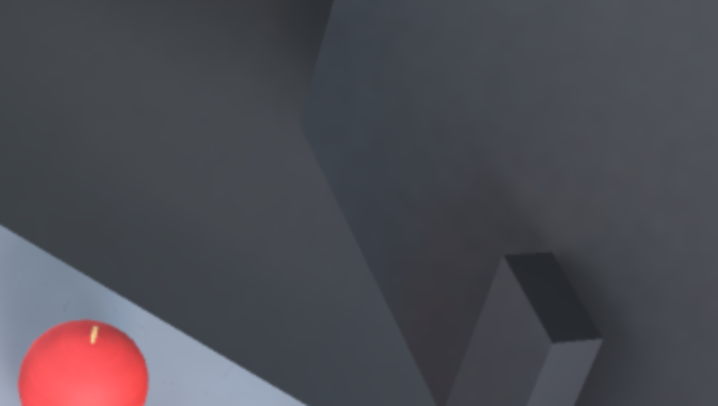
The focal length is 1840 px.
The real-world distance between the point at (179,313) and the point at (458,82) is approximately 1.7 ft.
The depth at the point at (293,362) is 4.4 ft.
In the comparison between the point at (179,313) and the point at (292,22), the closer to the camera is the point at (292,22).
Measured from the camera, the farther of the point at (259,354) and the point at (344,199) is the point at (259,354).
The point at (458,82) appears at a camera distance of 2.9 ft.
